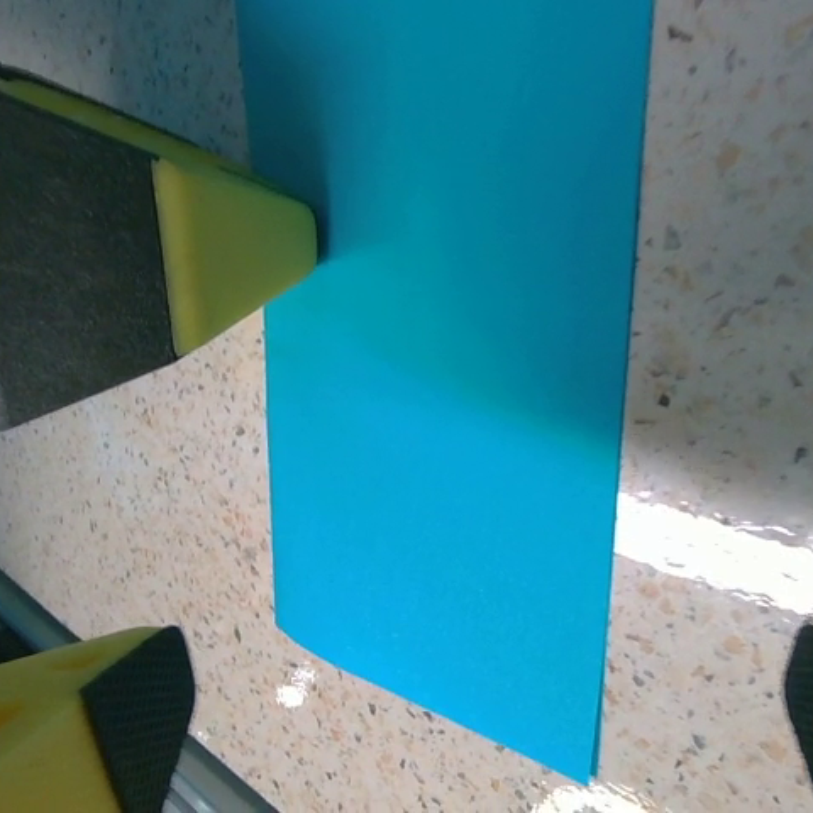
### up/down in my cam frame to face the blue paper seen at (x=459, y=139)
up

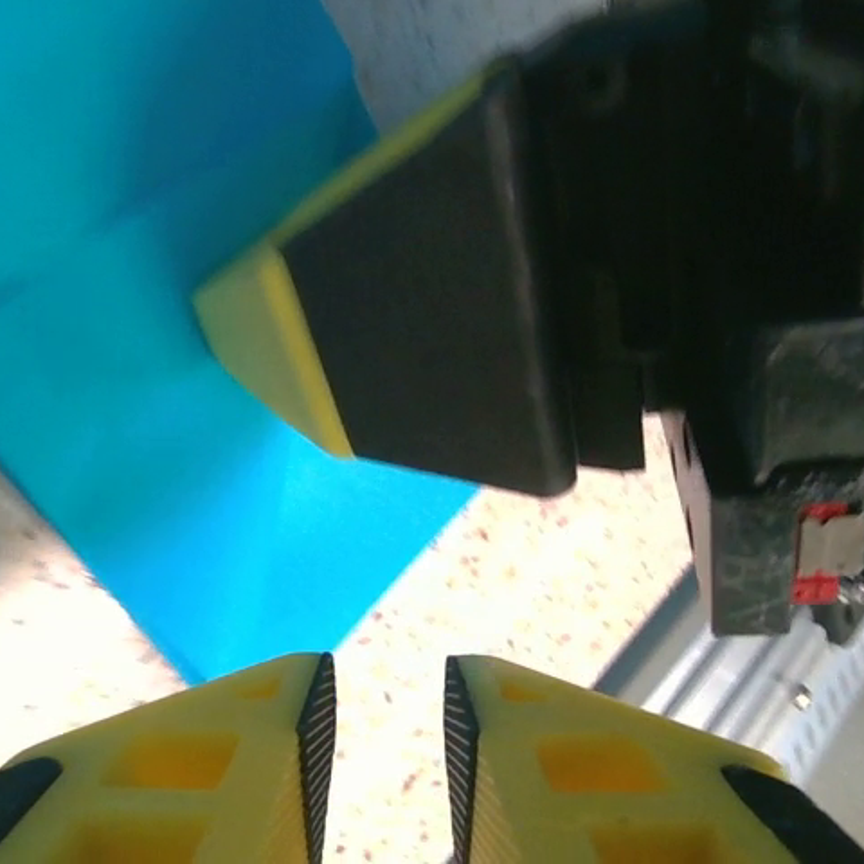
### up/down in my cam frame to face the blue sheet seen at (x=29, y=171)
up

